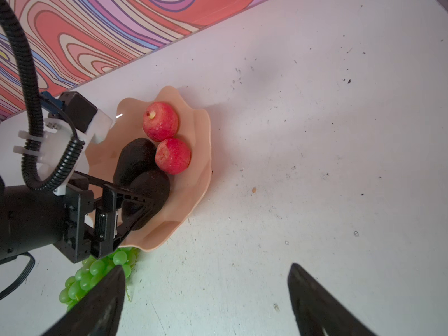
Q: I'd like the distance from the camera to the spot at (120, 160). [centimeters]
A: 30 centimeters
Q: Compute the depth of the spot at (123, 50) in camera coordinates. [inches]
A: 19 inches
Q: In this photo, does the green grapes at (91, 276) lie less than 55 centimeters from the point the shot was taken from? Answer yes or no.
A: yes
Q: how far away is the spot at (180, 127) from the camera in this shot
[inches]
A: 13 inches
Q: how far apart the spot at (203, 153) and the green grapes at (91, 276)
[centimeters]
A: 22 centimeters
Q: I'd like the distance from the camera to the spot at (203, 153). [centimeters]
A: 28 centimeters
